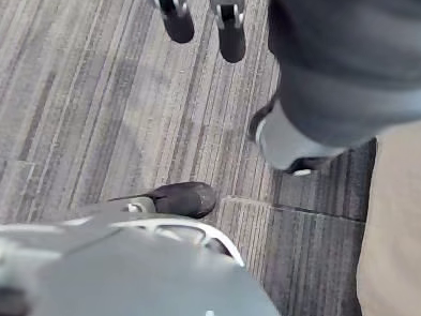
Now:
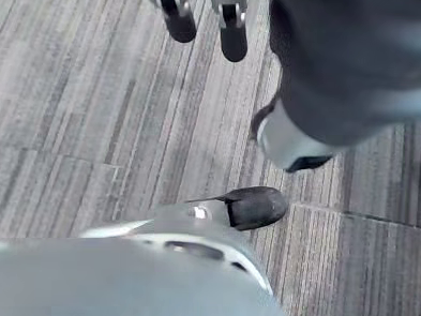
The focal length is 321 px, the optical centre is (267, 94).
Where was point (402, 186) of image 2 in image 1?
[330, 179]
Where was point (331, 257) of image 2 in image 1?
[259, 249]
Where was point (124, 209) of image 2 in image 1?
[41, 207]
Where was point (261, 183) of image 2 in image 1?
[192, 179]
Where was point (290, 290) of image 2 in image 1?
hidden
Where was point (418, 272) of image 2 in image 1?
[342, 260]
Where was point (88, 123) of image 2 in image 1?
[2, 118]
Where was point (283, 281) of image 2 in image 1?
hidden
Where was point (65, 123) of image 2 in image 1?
out of view
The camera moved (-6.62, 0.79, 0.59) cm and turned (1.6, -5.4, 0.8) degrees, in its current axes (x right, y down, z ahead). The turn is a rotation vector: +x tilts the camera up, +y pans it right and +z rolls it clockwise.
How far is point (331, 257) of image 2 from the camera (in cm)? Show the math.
Same point in image 1: (259, 249)
Lens distortion: small
Corrected for the turn = (259, 249) rotated by (-1.6, 5.4, -0.8) degrees = (292, 260)
Parallax in x = 292 - 331 = -39 px
Pixels from centre = 292 - 267 = 25 px
Depth = (focal length × move right - pixels from centre × move ahead) / parallax = (321 × (-6.62) - 25 × 0.59) / (-39) = (-2125.02 - 14.75) / (-39) = -2139.77 / (-39) = 54.9 cm
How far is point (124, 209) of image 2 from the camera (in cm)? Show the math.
Same point in image 1: (41, 207)
Lens distortion: small
Corrected for the turn = (41, 207) rotated by (-1.6, 5.4, -0.8) degrees = (83, 213)
Parallax in x = 83 - 124 = -41 px
Pixels from centre = 83 - 267 = -184 px
Depth = (focal length × move right - pixels from centre × move ahead) / parallax = (321 × (-6.62) - (-184) × 0.59) / (-41) = (-2125.02 - (-108.56)) / (-41) = -2016.46 / (-41) = 49.2 cm
